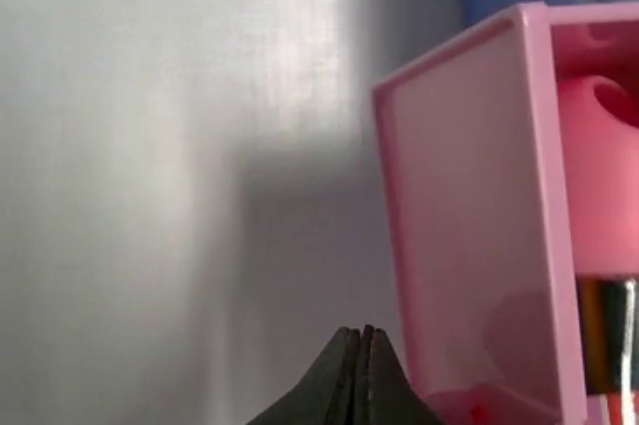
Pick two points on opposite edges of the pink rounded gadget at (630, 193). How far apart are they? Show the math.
True size ≈ 3.3 cm
Opposite edges: (622, 89), (638, 276)
Apparent size = sqrt((638 - 622)^2 + (276 - 89)^2) = 188 px
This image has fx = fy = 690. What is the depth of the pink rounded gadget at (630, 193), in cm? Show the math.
Depth = focal length * true size / apparent size = 690 * 3.3 / 188 = 12.1 cm
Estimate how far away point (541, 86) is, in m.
0.093
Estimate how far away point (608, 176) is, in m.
0.117
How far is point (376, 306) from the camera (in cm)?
25.2
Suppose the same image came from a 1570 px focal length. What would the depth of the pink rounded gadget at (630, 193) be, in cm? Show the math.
Depth = focal length * true size / apparent size = 1570 * 3.3 / 188 = 27.6 cm
